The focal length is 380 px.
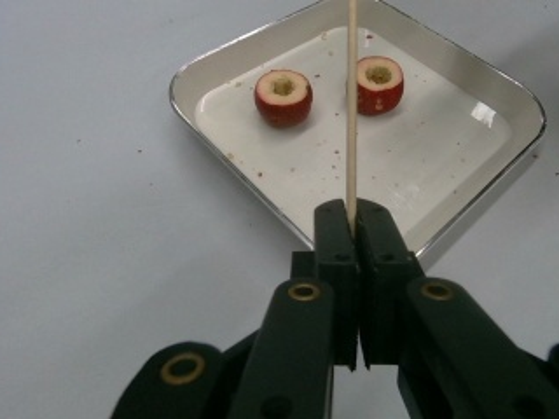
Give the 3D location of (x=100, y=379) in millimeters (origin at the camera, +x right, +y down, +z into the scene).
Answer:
(-62, 60, 137)

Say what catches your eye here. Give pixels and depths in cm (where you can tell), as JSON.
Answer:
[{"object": "tray", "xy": [498, 96], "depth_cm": 20.0}, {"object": "skewer", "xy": [351, 105]}]

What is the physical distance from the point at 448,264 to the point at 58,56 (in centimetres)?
24.4

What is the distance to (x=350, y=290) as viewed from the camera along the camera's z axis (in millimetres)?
73

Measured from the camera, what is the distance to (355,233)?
87 mm

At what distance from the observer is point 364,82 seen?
0.612 feet

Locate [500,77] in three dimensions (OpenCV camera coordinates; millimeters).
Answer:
(120, -72, 195)

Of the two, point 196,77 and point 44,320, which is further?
point 196,77

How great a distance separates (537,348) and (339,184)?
0.104 metres

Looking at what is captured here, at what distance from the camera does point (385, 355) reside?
0.071 meters

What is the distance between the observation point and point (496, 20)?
0.839ft

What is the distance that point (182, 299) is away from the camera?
15.1 centimetres

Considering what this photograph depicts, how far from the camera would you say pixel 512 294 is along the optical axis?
0.149m

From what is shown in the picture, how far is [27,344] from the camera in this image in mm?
144

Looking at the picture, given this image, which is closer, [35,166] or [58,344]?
[58,344]

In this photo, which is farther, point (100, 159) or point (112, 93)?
point (112, 93)

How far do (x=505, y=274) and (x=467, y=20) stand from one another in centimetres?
19.4

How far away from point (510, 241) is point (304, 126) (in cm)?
11.3
